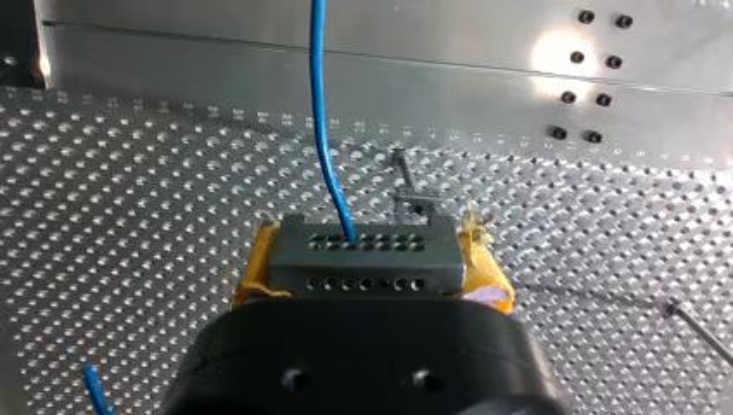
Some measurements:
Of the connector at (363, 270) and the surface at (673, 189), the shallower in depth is the connector at (363, 270).
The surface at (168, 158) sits 0.438m from the camera.
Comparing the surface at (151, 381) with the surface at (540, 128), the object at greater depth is the surface at (151, 381).
